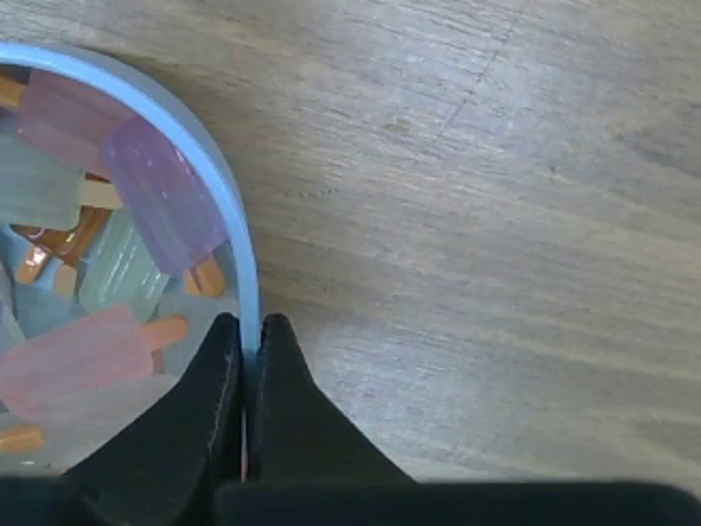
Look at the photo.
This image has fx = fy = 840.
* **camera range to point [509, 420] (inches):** 7
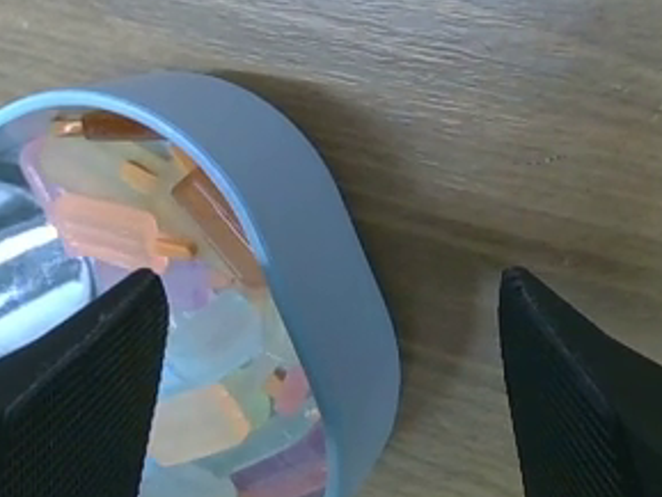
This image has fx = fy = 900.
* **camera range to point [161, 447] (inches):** 8
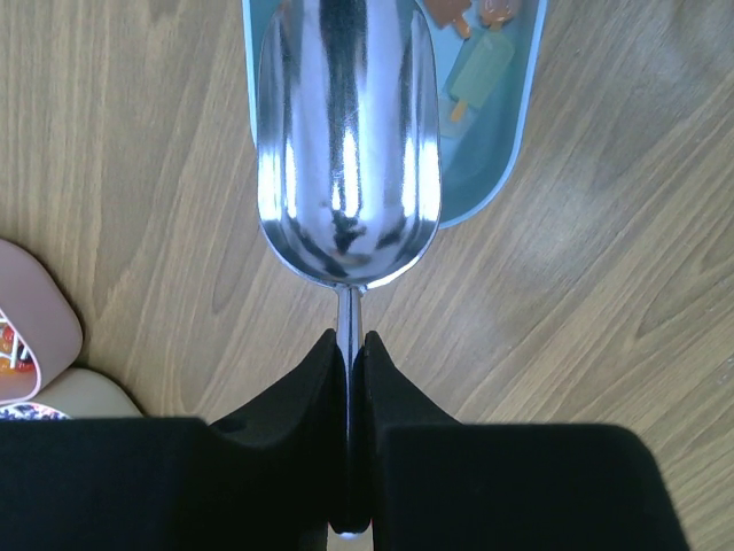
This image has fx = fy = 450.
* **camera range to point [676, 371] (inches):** 9
